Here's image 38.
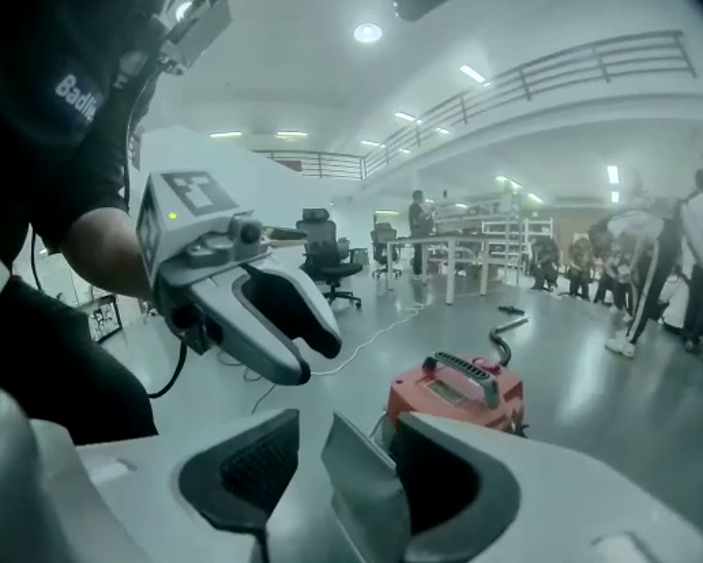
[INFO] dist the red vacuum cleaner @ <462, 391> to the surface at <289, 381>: 27 cm
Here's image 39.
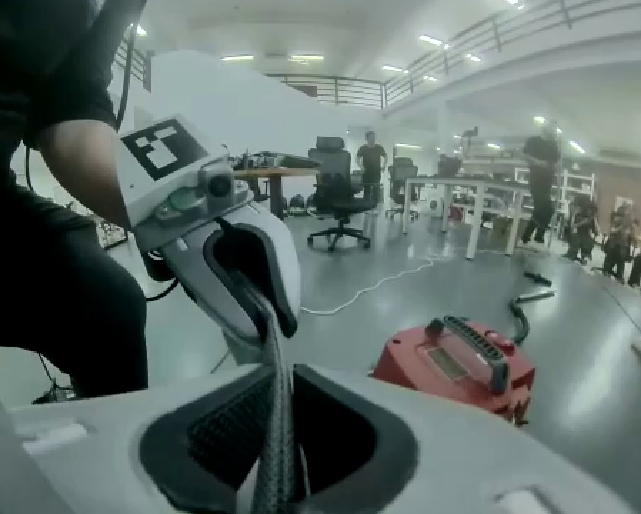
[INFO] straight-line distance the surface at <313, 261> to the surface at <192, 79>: 415 cm
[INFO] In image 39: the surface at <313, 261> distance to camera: 168 cm
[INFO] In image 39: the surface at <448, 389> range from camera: 21 cm
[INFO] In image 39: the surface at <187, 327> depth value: 86 cm
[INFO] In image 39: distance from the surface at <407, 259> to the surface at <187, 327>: 166 cm
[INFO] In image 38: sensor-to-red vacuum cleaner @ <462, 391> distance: 26 cm
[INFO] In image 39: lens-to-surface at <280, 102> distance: 348 cm
